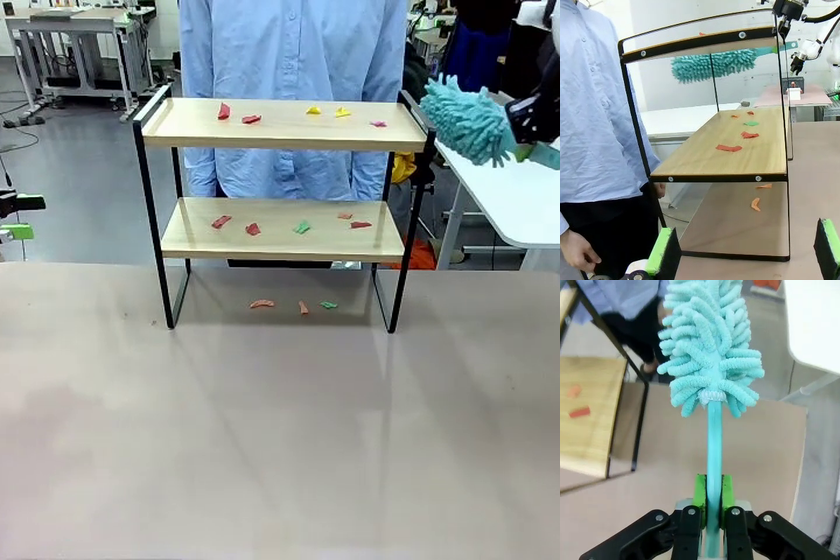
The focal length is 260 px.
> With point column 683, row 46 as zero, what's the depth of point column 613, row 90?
13.1 in
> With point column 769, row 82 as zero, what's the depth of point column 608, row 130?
-109.4 in
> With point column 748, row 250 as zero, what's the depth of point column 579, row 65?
5.3 in
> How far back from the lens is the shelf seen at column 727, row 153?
16.0 in
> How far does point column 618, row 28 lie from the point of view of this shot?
73.2 in
